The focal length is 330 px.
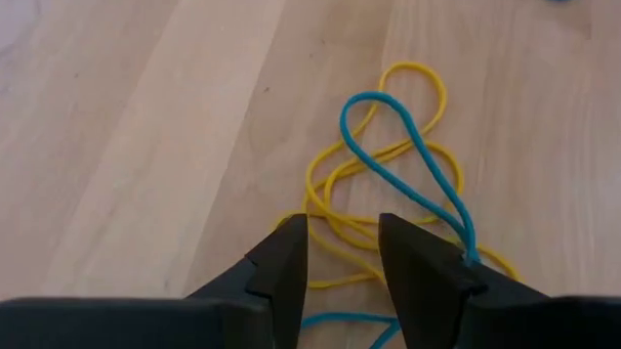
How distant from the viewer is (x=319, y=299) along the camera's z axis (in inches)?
4.33

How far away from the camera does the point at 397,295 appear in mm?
89

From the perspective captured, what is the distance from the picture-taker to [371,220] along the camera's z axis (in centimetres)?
11.8

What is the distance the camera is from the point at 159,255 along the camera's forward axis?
0.367 ft

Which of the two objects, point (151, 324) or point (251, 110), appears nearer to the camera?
point (151, 324)

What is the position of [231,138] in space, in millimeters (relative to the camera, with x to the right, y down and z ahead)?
(-30, -14, 127)

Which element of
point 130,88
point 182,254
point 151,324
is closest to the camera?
point 151,324

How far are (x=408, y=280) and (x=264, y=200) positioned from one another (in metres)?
0.058

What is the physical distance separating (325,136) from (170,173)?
0.059 metres

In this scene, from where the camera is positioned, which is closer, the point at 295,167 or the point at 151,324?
the point at 151,324

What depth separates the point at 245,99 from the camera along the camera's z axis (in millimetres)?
133

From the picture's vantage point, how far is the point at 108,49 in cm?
13.8

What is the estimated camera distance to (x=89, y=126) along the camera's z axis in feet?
0.414

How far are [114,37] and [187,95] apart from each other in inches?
1.73

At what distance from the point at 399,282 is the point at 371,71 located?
0.090m

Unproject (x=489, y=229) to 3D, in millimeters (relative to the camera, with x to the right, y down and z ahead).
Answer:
(66, 20, 121)

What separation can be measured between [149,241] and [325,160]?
0.224 ft

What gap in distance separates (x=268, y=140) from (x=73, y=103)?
78mm

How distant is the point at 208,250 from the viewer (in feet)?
0.371

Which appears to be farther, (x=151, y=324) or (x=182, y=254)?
(x=182, y=254)

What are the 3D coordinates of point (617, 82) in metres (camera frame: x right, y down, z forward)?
(0.136, -0.041, 0.145)

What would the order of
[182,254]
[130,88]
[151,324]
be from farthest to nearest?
1. [130,88]
2. [182,254]
3. [151,324]

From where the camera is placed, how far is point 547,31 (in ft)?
0.501
